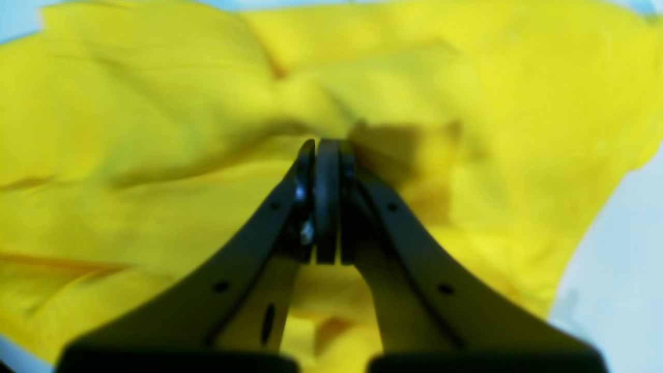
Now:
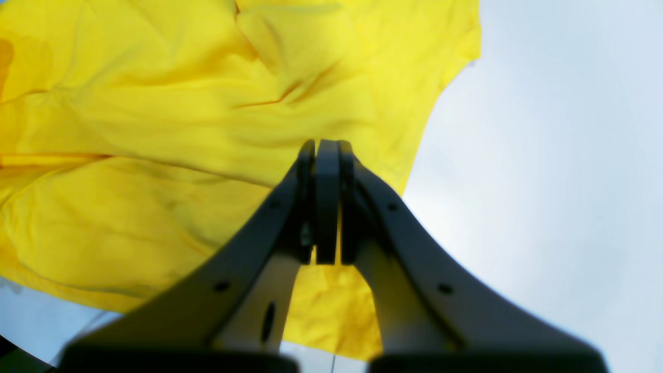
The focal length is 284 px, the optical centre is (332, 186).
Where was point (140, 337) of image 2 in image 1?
on the gripper
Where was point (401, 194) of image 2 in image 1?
hidden
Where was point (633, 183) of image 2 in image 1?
out of view
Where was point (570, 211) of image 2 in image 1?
[653, 294]
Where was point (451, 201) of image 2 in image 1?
hidden
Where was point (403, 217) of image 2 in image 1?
on the gripper
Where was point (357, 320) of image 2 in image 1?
out of view
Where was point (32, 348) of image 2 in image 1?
out of view
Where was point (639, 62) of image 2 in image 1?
out of view
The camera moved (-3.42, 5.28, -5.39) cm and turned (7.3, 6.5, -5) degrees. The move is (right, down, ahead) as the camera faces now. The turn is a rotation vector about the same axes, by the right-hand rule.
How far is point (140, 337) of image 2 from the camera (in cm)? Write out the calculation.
In image 1: it moves with the camera, so can't triangulate
Estimated depth: about 4.6 cm
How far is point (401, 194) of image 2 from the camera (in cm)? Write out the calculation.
In image 1: hidden, so can't triangulate
Estimated depth: about 17.7 cm
